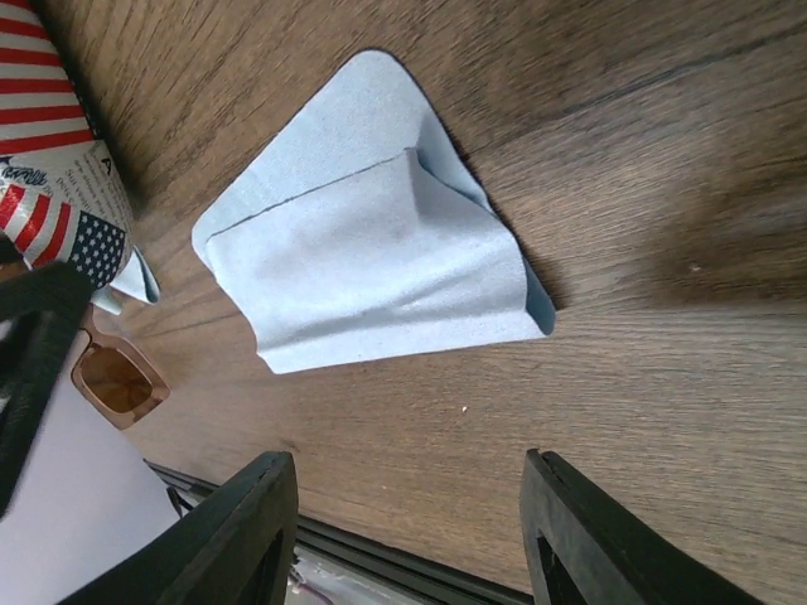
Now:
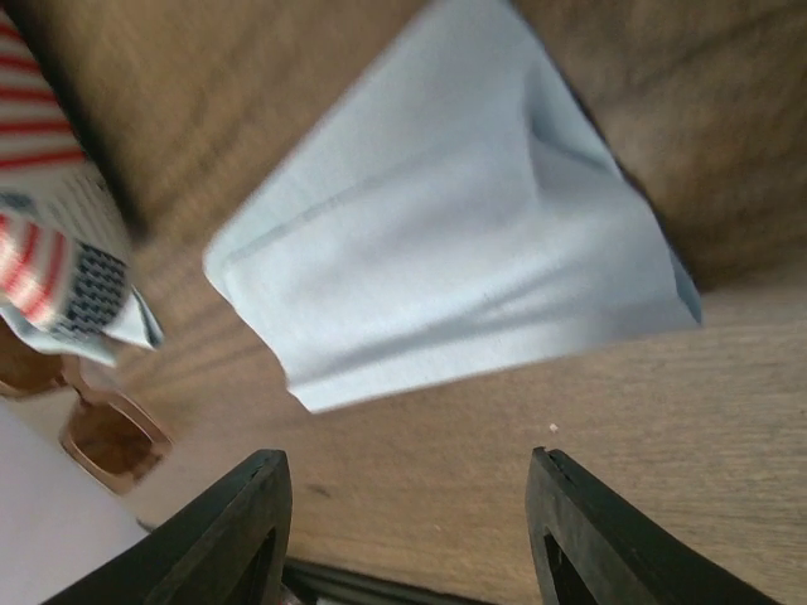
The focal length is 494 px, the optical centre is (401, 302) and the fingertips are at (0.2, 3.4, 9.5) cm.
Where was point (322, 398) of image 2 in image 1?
[284, 363]
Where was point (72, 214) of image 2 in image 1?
[79, 188]
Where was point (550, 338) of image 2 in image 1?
[446, 333]
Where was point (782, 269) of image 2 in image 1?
[610, 296]
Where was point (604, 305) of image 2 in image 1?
[484, 310]
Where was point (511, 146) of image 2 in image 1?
[409, 177]
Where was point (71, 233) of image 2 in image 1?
[76, 205]
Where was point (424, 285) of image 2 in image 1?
[355, 278]
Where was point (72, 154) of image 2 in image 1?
[82, 136]
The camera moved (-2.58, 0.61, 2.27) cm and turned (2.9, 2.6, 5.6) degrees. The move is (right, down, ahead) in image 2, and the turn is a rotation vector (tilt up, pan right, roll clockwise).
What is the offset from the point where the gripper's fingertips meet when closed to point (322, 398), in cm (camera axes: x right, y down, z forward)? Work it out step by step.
In image 1: (284, 363)
Lens distortion: small
Without the rotation = (284, 363) rotated by (-2.9, -2.6, -5.6) degrees = (267, 402)
Parallax in x = 267 - 322 = -55 px
Pixels from centre = 267 - 401 = -134 px
Depth = (focal length * move right - pixels from centre * move ahead) / parallax = (494 * (-2.58) - (-134) * 2.27) / (-55) = (-1274.52 - (-304.18)) / (-55) = -970.34 / (-55) = 17.6 cm
Right of the camera = (x - centre x) * depth / focal length = (322 - 401) * 17.6 / 494 = -2.8 cm
Down from the camera = (y - centre y) * depth / focal length = (398 - 302) * 17.6 / 494 = 3.4 cm
From the fingertips = (right, down, depth) - fingertips = (-2.8, 3.4, 17.6) - (0.2, 3.4, 9.5) = (-3.0, 0.0, 8.1) cm
Is that point where the fingertips would close? no
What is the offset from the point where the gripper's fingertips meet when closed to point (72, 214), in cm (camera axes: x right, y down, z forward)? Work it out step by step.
In image 1: (79, 188)
Lens distortion: small
Without the rotation = (79, 188) rotated by (-2.9, -2.6, -5.6) degrees = (40, 244)
Parallax in x = 40 - 72 = -32 px
Pixels from centre = 40 - 401 = -361 px
Depth = (focal length * move right - pixels from centre * move ahead) / parallax = (494 * (-2.58) - (-361) * 2.27) / (-32) = (-1274.52 - (-819.47)) / (-32) = -455.05 / (-32) = 14.2 cm
Right of the camera = (x - centre x) * depth / focal length = (72 - 401) * 14.2 / 494 = -9.5 cm
Down from the camera = (y - centre y) * depth / focal length = (214 - 302) * 14.2 / 494 = -2.5 cm
From the fingertips = (right, down, depth) - fingertips = (-9.5, -2.5, 14.2) - (0.2, 3.4, 9.5) = (-9.7, -5.9, 4.7) cm
Is that point where the fingertips would close? no
